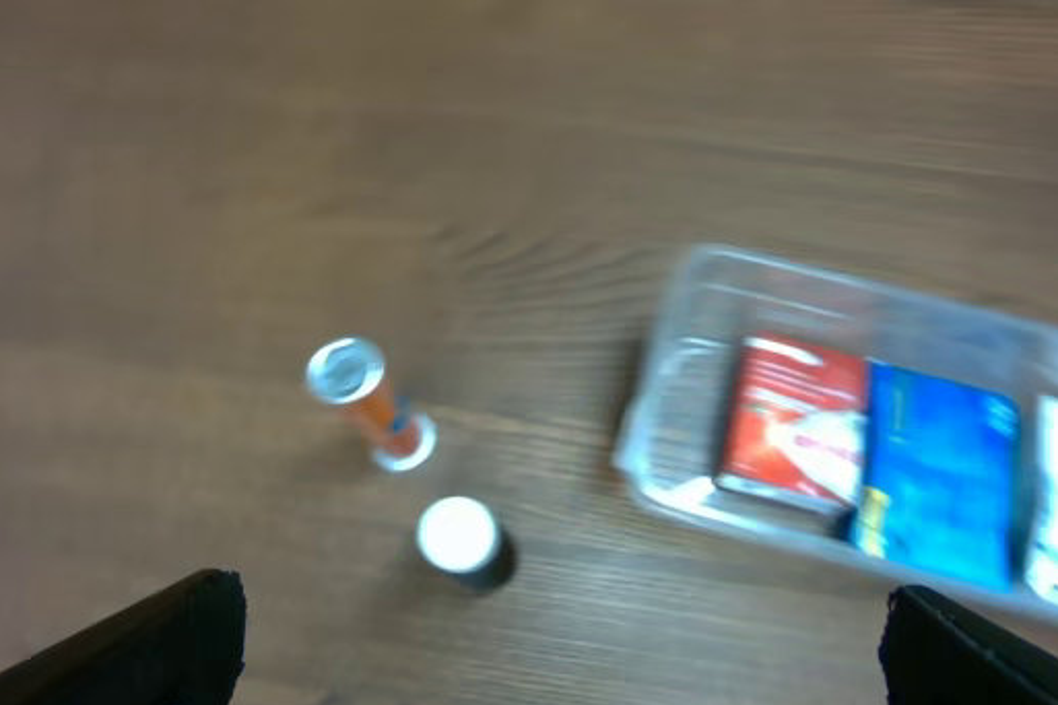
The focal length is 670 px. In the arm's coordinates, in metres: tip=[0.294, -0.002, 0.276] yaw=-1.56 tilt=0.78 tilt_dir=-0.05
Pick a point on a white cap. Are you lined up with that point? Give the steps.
White cap: at (456, 526)
Spot straight below the gripper: (529, 599)
Gap right in the picture ~ -0.032 m
Gap up in the picture ~ 0.028 m
Picture right, in the arm's axes = (cos(yaw), sin(yaw)) = (cos(-1.56), sin(-1.56)) = (0.011, -1.000)
Picture up, in the arm's axes = (-sin(yaw), cos(yaw)) = (1.000, 0.011)
Move = gap right * picture right + gap up * picture up = -0.032 * (0.011, -1.000) + 0.028 * (1.000, 0.011) = (0.028, 0.032) m
Goal = tip + move = (0.294, -0.002) + (0.028, 0.032) = (0.322, 0.030) m
Distance to move = sqrt(0.028**2 + 0.032**2) = 0.043 m
Lined up (within 0.02 m)? 0.043 >= 0.02, so no
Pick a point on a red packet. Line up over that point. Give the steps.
Red packet: at (795, 446)
Spot straight below the gripper: (529, 599)
Gap right in the picture ~ 0.141 m
Gap up in the picture ~ 0.079 m
Picture right, in the arm's axes = (cos(yaw), sin(yaw)) = (cos(-1.56), sin(-1.56)) = (0.011, -1.000)
Picture up, in the arm's axes = (-sin(yaw), cos(yaw)) = (1.000, 0.011)
Move = gap right * picture right + gap up * picture up = 0.141 * (0.011, -1.000) + 0.079 * (1.000, 0.011) = (0.081, -0.140) m
Goal = tip + move = (0.294, -0.002) + (0.081, -0.140) = (0.375, -0.142) m
Distance to move = sqrt(0.081**2 + (-0.140)**2) = 0.162 m
Lined up before moving (within 0.02 m)? 0.162 >= 0.02, so no
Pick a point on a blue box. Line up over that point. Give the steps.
Blue box: at (933, 522)
Spot straight below the gripper: (529, 599)
Gap right in the picture ~ 0.209 m
Gap up in the picture ~ 0.039 m
Picture right, in the arm's axes = (cos(yaw), sin(yaw)) = (cos(-1.56), sin(-1.56)) = (0.011, -1.000)
Picture up, in the arm's axes = (-sin(yaw), cos(yaw)) = (1.000, 0.011)
Move = gap right * picture right + gap up * picture up = 0.209 * (0.011, -1.000) + 0.039 * (1.000, 0.011) = (0.041, -0.209) m
Goal = tip + move = (0.294, -0.002) + (0.041, -0.209) = (0.335, -0.211) m
Distance to move = sqrt(0.041**2 + (-0.209)**2) = 0.213 m
Lined up before moving (within 0.02 m)? 0.213 >= 0.02, so no
